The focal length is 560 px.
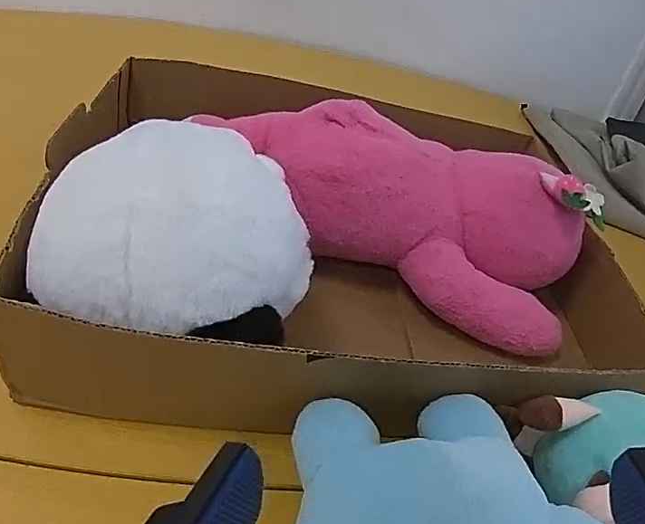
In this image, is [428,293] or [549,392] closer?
[549,392]

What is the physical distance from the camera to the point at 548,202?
423 mm

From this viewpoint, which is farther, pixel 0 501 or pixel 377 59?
pixel 377 59

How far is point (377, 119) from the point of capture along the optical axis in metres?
0.448

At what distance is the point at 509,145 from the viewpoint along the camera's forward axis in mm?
593

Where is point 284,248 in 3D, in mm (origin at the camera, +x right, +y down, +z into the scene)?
(-20, -7, 301)

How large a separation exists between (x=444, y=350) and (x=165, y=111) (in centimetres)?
35.8

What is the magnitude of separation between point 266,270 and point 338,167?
0.135 meters

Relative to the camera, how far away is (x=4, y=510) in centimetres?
24.5

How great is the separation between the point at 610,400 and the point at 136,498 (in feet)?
0.918

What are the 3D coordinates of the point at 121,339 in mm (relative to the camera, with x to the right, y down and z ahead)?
(-98, 36, 256)

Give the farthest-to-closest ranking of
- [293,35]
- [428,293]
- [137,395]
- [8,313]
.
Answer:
[293,35]
[428,293]
[137,395]
[8,313]

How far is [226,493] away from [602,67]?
44.13 inches

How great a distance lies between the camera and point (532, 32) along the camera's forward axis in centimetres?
91.7

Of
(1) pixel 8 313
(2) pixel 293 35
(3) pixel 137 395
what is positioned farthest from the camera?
(2) pixel 293 35

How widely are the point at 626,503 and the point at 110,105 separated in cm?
48.5

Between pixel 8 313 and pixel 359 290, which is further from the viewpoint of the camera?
pixel 359 290

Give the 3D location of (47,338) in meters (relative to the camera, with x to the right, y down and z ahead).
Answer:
(-0.140, 0.035, 0.254)

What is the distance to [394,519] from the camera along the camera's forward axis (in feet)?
0.704

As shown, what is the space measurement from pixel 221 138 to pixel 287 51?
0.638m

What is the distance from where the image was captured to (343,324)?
0.411 metres

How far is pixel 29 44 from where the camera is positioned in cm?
69.8

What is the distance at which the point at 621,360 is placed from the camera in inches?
15.84
